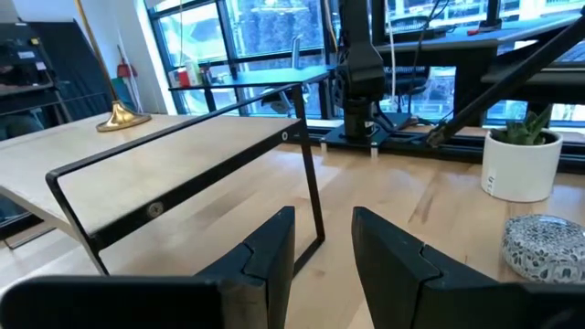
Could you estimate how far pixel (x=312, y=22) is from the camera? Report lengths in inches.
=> approximately 136.2 in
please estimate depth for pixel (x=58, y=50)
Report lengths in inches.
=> approximately 143.4 in
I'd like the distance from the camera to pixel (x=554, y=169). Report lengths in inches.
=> approximately 13.6 in
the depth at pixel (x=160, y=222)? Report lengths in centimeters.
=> approximately 44.0 cm
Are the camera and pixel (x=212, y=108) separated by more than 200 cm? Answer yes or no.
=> yes
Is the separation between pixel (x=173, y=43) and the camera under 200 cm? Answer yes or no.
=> no
